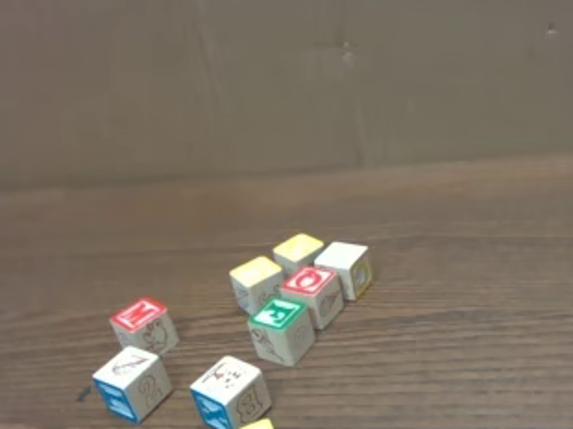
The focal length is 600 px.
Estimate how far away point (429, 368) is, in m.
0.362
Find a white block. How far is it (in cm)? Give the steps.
Location: (342, 257)
Edges: (330, 244), (367, 285)
Size in pixels = √((367 - 330)² + (285 - 244)²) = 55 px
Real size ≈ 4.1 cm
Depth = focal length · real size / size in pixels = 600 · 4.1 / 55 = 44.7 cm
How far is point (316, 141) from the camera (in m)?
0.645
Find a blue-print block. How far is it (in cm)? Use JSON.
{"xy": [215, 416], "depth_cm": 33.8}
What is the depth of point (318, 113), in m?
0.628
